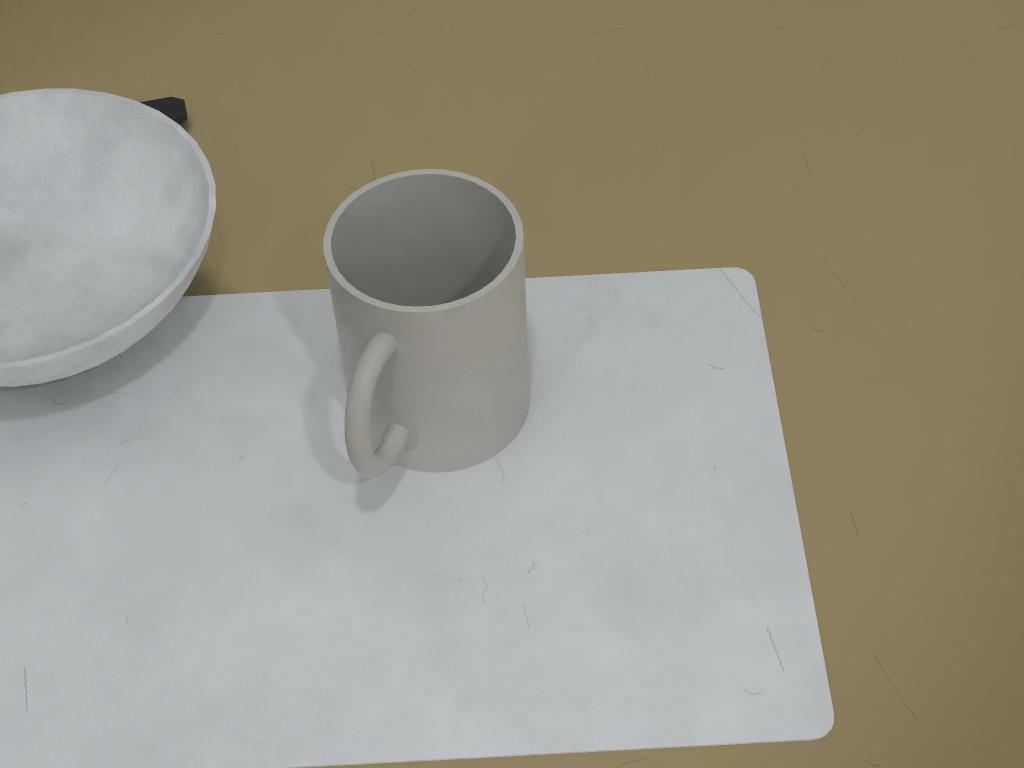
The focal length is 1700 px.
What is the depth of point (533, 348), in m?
0.770
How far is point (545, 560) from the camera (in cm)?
69.7
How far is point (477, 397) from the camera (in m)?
0.696
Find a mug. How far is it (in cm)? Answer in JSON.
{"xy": [436, 352], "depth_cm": 66.7}
